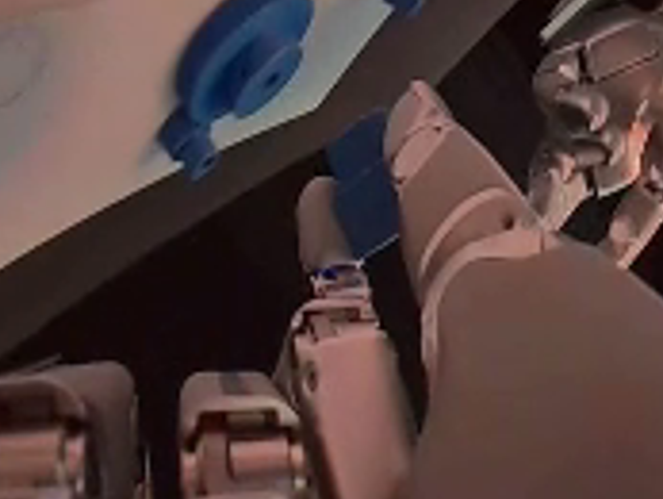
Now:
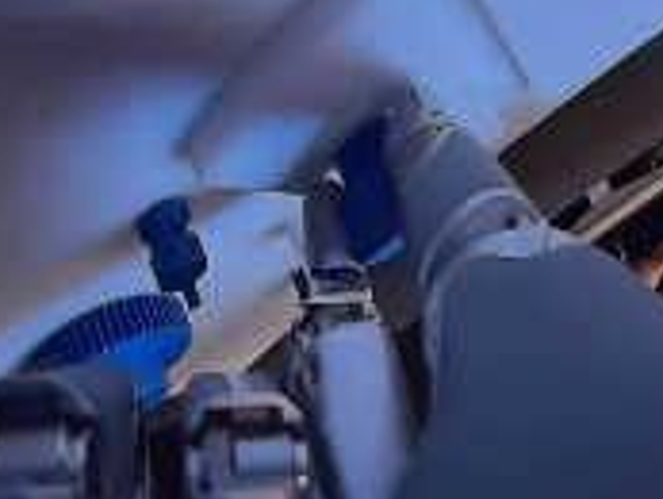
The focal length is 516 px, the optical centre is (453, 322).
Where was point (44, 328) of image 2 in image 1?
[205, 4]
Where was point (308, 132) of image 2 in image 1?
out of view
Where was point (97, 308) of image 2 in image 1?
out of view
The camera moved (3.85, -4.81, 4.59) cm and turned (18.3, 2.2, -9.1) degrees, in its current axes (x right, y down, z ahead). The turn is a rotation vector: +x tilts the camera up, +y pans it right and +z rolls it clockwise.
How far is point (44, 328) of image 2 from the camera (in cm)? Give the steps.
Same point in image 1: (205, 4)
Lens distortion: too large to triangulate
Depth by eye ≈ 12.0 cm
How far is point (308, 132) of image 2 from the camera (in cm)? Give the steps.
Same point in image 1: out of view, so can't triangulate
Depth by eye ≈ 11.5 cm
